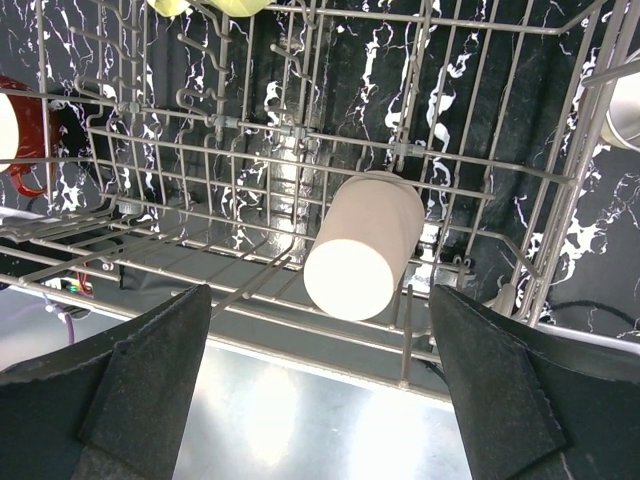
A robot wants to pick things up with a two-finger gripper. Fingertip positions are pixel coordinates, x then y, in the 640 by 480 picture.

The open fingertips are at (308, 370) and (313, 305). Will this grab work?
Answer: Yes

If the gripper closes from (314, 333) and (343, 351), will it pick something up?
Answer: No

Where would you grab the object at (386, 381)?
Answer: [[325, 356], [332, 327]]

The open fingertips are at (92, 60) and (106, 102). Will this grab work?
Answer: Yes

